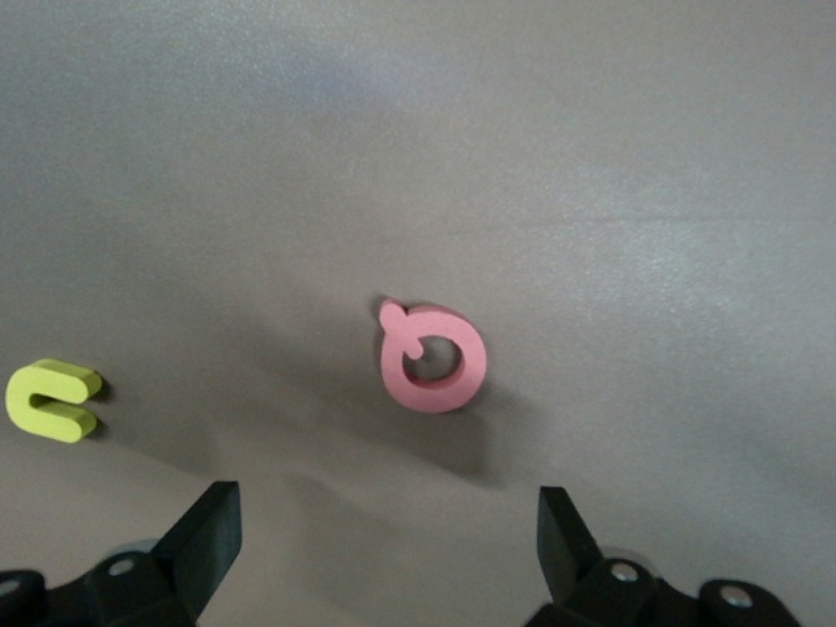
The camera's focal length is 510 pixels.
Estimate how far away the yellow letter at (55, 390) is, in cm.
16.3
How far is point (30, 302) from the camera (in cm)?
15.6
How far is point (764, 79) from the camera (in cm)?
14.0
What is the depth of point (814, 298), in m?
0.156
